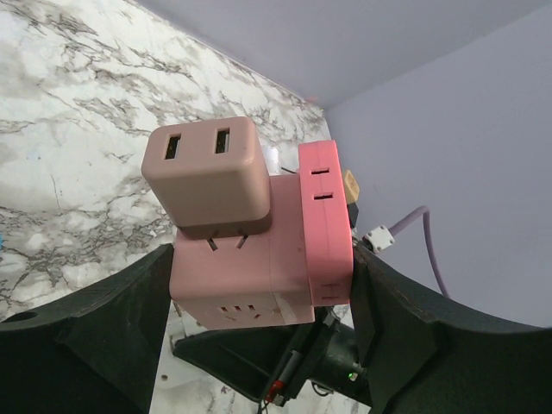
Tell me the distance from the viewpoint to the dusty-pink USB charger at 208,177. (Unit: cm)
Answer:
11.3
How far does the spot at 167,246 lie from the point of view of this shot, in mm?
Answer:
141
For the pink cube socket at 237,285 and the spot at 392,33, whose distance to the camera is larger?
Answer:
spot at 392,33
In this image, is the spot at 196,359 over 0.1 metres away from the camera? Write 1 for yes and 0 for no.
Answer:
1
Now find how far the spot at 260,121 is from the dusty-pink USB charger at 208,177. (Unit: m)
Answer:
0.546
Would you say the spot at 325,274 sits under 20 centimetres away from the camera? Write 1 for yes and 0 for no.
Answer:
1
